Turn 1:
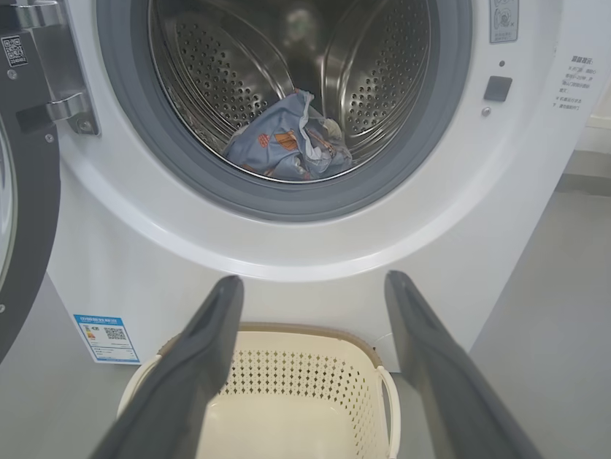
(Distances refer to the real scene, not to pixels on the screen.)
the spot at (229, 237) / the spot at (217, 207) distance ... 4.0cm
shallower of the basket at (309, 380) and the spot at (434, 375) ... the spot at (434, 375)
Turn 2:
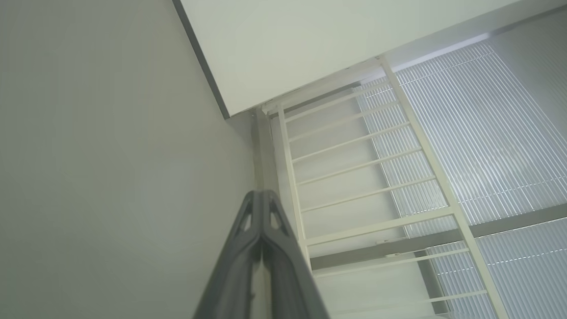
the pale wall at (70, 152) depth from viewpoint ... 56.0cm
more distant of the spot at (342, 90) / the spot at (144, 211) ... the spot at (342, 90)
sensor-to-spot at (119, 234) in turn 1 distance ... 39.0cm
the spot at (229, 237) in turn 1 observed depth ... 41.1cm
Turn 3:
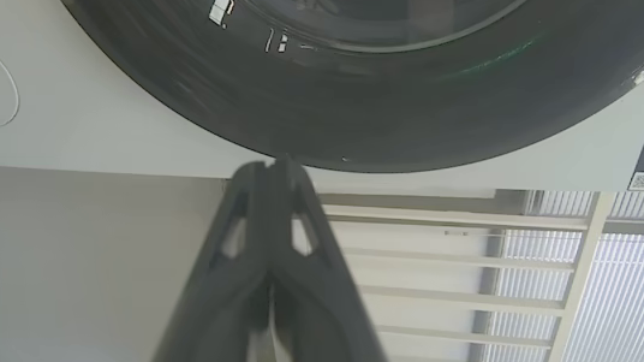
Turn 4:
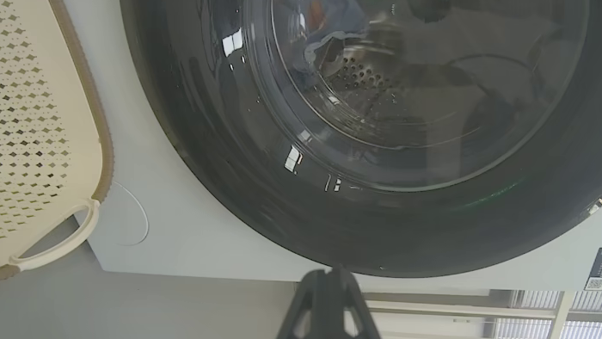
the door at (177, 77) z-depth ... 37.7cm
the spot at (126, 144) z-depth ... 47.6cm
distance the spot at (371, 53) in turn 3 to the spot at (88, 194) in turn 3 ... 61.0cm
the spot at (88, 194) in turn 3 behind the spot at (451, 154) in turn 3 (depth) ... 44.4cm
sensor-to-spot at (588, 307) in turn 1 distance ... 69.4cm
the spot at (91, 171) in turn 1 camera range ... 35.8cm
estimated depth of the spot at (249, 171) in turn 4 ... 40.7cm
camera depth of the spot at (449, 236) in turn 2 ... 105.8cm
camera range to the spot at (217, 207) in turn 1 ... 39.0cm
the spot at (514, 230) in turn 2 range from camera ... 100.7cm
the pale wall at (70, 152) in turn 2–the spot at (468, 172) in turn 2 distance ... 145.8cm
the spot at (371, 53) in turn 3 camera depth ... 40.9cm
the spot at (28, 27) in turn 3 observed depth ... 44.2cm
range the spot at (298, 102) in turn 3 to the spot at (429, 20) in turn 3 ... 10.8cm
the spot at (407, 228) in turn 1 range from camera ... 39.4cm
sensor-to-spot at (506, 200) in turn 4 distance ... 37.6cm
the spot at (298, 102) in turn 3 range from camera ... 42.0cm
